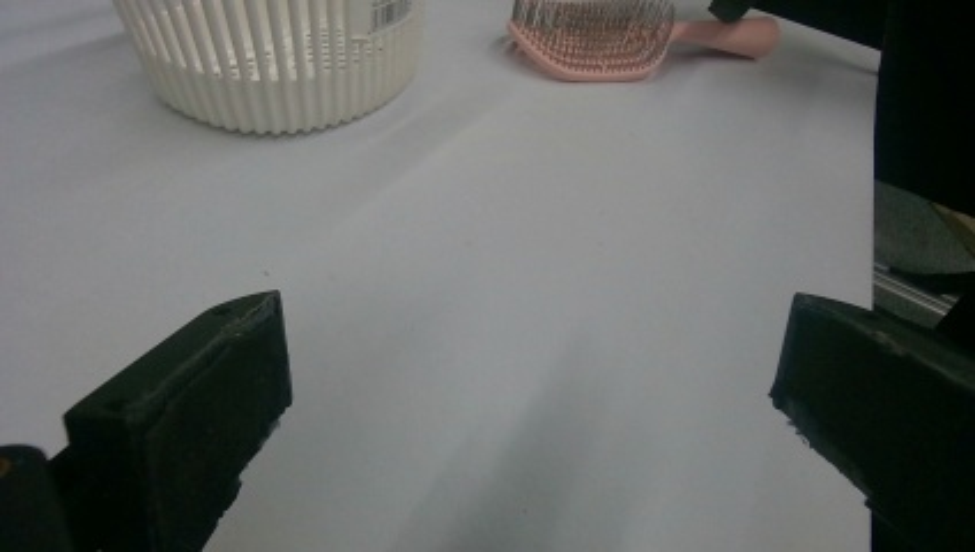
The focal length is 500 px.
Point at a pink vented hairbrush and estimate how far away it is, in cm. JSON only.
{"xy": [594, 40], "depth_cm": 35.5}
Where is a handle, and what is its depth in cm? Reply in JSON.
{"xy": [746, 40], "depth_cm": 38.1}
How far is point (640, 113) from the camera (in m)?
0.320
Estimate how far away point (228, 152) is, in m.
0.237
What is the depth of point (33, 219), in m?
0.194
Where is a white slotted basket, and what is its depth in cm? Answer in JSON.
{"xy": [265, 65], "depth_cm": 21.6}
